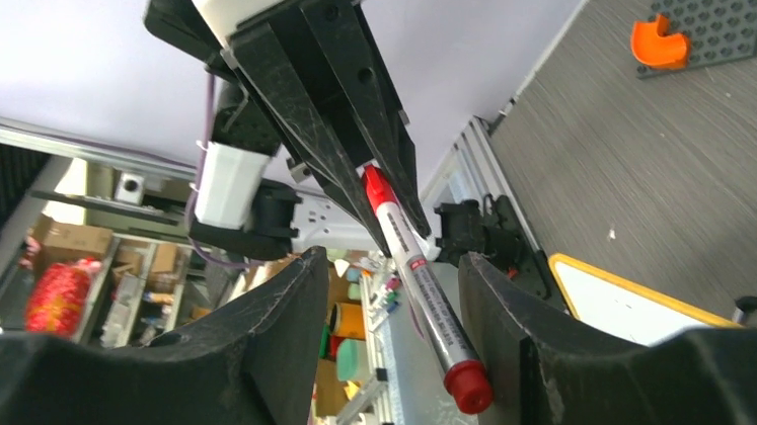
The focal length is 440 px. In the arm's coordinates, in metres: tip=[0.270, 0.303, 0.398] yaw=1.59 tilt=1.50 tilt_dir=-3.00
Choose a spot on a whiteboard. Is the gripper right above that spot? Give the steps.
Whiteboard: pixel (614, 305)
Spot straight below the gripper: (402, 253)
Gap right in the picture ≈ -0.075 m (measured parallel to the ground, though from here the point appears right of the landing spot)
Gap up in the picture ≈ 0.037 m (measured parallel to the ground, though from here the point appears below the landing spot)
Picture right, in the arm's axes = (cos(yaw), sin(yaw)) = (cos(1.59), sin(1.59)) = (-0.019, 1.000)
Picture up, in the arm's axes = (-sin(yaw), cos(yaw)) = (-1.000, -0.019)
Move = gap right × picture right + gap up × picture up = -0.075 × (-0.019, 1.000) + 0.037 × (-1.000, -0.019) = (-0.036, -0.076) m
Goal = tip + move = (0.270, 0.303) + (-0.036, -0.076) = (0.234, 0.227) m
Length of the move = √((-0.036)² + (-0.076)²) = 0.084 m
Lined up (within 0.02 m)? 0.084 ≥ 0.02, so no
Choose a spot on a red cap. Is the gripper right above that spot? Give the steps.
Red cap: pixel (465, 380)
Spot straight below the gripper: (402, 253)
Gap right in the picture ≈ 0.036 m
Gap up in the picture ≈ -0.047 m
Picture right, in the arm's axes = (cos(yaw), sin(yaw)) = (cos(1.59), sin(1.59)) = (-0.019, 1.000)
Picture up, in the arm's axes = (-sin(yaw), cos(yaw)) = (-1.000, -0.019)
Move = gap right × picture right + gap up × picture up = 0.036 × (-0.019, 1.000) + (-0.047) × (-1.000, -0.019) = (0.046, 0.037) m
Goal = tip + move = (0.270, 0.303) + (0.046, 0.037) = (0.316, 0.340) m
Length of the move = √(0.046² + 0.037²) = 0.059 m
Lined up (within 0.02 m)? 0.059 ≥ 0.02, so no
